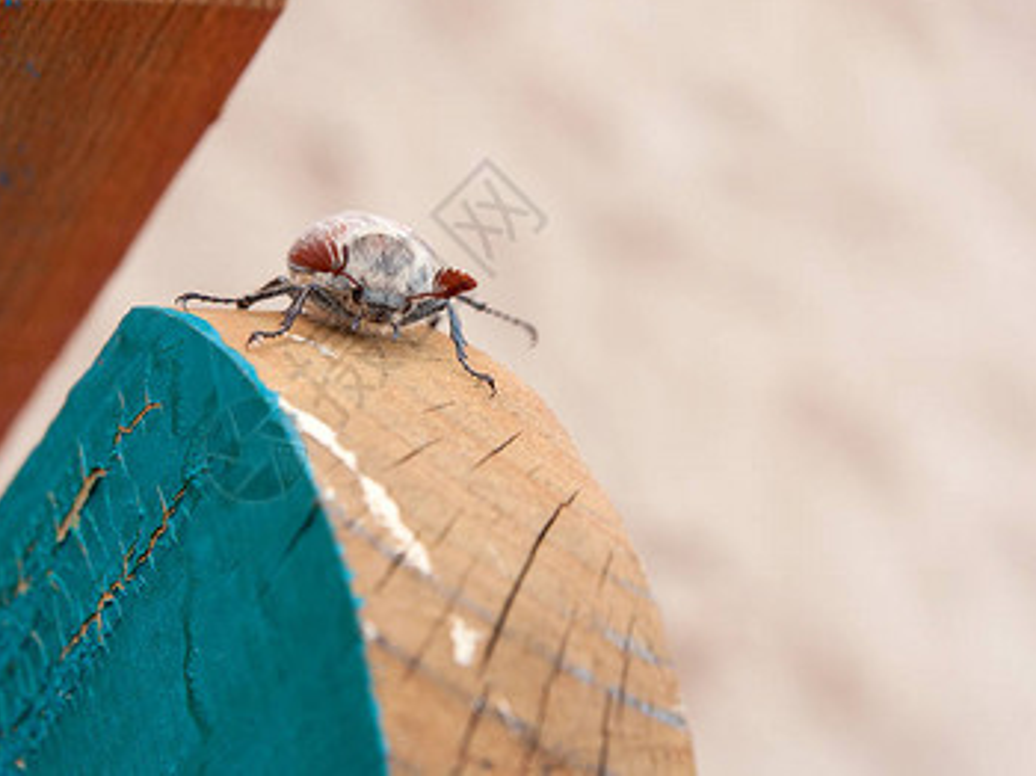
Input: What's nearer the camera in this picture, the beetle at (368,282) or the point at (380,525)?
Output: the point at (380,525)
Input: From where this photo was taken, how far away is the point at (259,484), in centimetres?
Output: roughly 9.6 cm
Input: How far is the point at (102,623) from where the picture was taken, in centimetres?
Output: roughly 10.5 cm
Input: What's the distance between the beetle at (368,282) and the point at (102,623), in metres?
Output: roughly 0.043 m
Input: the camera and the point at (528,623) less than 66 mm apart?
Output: no
